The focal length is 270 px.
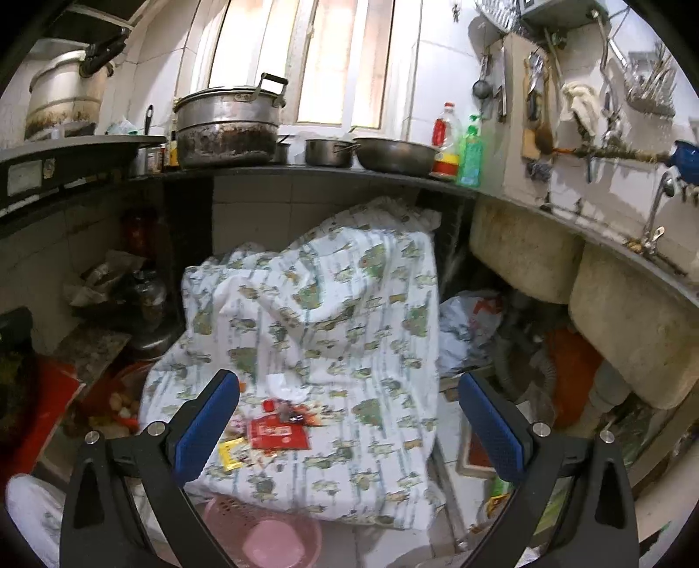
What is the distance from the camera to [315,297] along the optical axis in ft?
1.80

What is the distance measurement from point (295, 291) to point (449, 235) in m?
0.40

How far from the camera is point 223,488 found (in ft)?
1.08

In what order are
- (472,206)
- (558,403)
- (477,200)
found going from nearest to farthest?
(558,403) < (477,200) < (472,206)

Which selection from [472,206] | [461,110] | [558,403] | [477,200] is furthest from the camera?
[461,110]

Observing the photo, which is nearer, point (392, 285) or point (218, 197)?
point (392, 285)

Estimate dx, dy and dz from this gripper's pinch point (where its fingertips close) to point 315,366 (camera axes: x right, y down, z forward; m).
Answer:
(-0.078, 0.128, 0.462)

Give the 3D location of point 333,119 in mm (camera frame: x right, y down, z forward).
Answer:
(-61, -661, 858)

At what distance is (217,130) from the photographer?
0.41 m

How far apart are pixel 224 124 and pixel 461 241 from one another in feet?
2.27

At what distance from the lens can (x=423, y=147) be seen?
607mm

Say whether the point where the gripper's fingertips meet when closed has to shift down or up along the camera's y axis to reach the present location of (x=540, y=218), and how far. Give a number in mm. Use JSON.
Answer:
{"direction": "up", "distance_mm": 165}

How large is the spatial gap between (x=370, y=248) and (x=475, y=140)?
22.21 inches

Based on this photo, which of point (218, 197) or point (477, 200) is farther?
point (218, 197)

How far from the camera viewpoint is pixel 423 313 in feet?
2.02

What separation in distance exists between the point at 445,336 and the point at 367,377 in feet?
0.88

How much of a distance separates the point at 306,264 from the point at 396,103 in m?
0.73

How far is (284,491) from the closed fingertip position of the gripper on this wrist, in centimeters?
38.4

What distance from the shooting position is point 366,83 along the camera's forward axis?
32.18 inches

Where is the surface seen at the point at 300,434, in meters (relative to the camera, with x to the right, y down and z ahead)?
(-0.092, 0.264, 0.448)

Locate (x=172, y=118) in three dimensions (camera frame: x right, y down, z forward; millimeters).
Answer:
(-552, -547, 564)

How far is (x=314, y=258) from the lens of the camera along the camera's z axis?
22.87 inches

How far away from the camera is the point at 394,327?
2.079 ft

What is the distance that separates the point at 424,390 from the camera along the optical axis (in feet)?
1.97

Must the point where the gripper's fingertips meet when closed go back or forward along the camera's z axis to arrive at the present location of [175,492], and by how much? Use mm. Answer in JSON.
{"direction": "back", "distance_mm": 86}

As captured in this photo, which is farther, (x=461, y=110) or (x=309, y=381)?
(x=461, y=110)

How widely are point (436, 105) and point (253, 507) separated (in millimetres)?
1211
